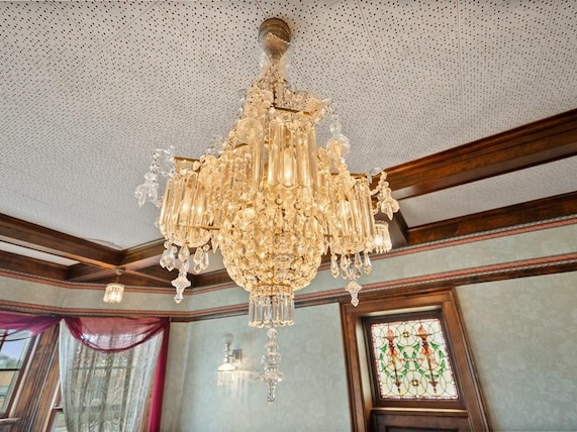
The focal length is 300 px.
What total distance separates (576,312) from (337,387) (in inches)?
77.1

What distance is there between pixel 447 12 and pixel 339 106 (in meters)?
0.54

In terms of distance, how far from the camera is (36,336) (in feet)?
11.8

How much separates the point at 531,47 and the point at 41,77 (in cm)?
201

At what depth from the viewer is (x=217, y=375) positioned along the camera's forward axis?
355 centimetres

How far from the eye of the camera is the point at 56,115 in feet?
4.88

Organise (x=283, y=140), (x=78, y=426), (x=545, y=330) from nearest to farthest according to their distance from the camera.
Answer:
(x=283, y=140)
(x=545, y=330)
(x=78, y=426)

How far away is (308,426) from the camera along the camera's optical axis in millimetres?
2766

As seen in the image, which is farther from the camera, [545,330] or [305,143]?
[545,330]

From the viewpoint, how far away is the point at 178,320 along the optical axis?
4114mm

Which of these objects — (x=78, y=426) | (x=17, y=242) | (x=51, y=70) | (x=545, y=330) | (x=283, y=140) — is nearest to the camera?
(x=283, y=140)

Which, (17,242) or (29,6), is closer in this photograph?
(29,6)

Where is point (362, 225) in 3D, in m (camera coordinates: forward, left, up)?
(1.19, -0.30, -0.04)

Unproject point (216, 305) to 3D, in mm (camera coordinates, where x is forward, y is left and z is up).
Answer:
(3968, 941, -1178)

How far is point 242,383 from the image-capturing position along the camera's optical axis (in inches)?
131

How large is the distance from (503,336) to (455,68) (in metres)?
2.10

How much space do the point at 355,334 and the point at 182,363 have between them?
2.39m

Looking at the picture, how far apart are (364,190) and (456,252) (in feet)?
6.27

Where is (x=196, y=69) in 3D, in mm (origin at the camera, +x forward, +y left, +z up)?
(1257, 382, 613)

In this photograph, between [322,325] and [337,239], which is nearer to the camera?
[337,239]

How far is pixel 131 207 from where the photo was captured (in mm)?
2313

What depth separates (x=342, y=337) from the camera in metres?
2.92

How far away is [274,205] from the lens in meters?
1.05
